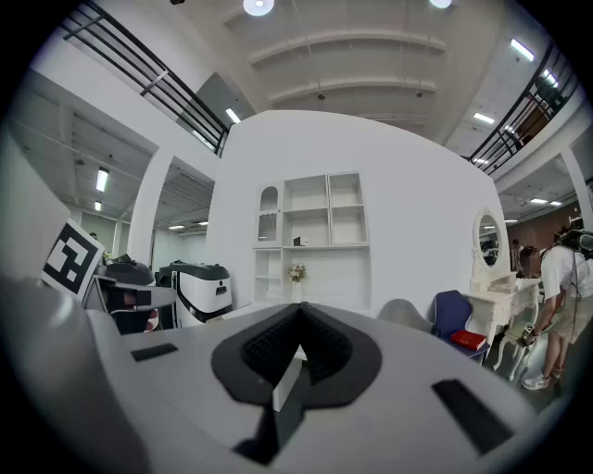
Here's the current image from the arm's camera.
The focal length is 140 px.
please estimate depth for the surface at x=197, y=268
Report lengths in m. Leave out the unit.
1.07

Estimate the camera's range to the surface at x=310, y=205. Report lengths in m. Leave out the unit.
1.41

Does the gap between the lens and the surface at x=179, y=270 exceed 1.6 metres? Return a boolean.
false

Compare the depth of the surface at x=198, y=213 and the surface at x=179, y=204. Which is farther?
surface at x=198, y=213

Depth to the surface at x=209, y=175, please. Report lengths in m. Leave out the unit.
1.87

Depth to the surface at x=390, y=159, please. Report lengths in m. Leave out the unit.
1.25

